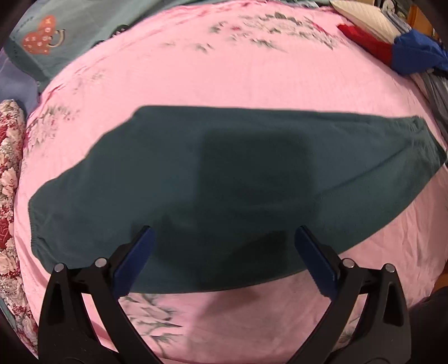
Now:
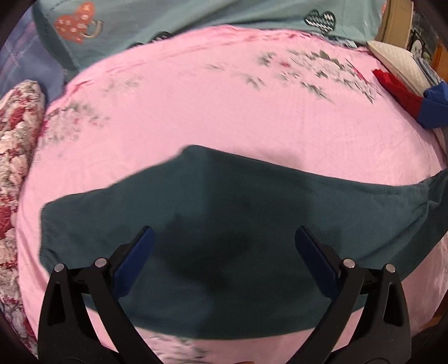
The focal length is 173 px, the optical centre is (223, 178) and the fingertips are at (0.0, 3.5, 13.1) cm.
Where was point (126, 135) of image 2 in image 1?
[94, 119]
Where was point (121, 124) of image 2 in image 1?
[90, 112]
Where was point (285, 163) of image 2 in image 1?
[231, 106]
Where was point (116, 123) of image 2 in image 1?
[85, 113]
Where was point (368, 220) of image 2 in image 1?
[335, 147]
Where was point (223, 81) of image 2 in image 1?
[175, 54]
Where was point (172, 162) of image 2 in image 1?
[124, 124]
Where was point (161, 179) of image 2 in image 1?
[117, 141]
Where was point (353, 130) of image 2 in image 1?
[308, 72]
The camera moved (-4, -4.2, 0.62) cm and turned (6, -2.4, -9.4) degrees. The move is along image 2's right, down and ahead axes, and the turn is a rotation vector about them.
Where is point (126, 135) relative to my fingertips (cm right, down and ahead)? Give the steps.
Match in image 1: (94, 119)
Lens distortion: too large to triangulate
Depth by eye: about 22.1 cm
Right of the camera: about -14.3 cm
Down from the camera: about -6.3 cm
From the fingertips = (right, down, depth) - fingertips = (-14.3, -6.3, 22.1) - (0.0, 3.5, 13.1) = (-14.3, -9.8, 9.0) cm
Is that point where the fingertips would close? no
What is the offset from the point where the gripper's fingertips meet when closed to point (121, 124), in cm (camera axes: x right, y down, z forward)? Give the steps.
Match in image 1: (90, 112)
Lens distortion: too large to triangulate
Depth by eye: about 23.3 cm
Right of the camera: about -16.4 cm
Down from the camera: about -8.6 cm
From the fingertips = (right, down, depth) - fingertips = (-16.4, -8.6, 23.3) - (0.0, 3.5, 13.1) = (-16.4, -12.1, 10.2) cm
Is that point where the fingertips would close? no
